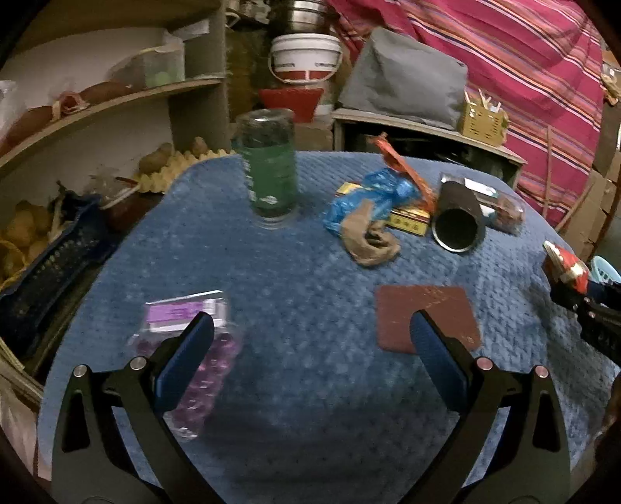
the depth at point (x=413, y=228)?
About 268 mm.
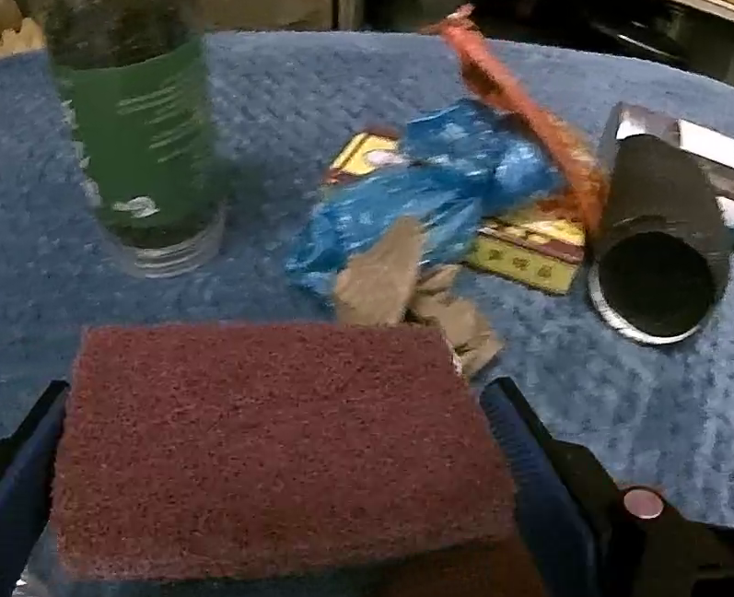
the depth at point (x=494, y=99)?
About 233 mm.
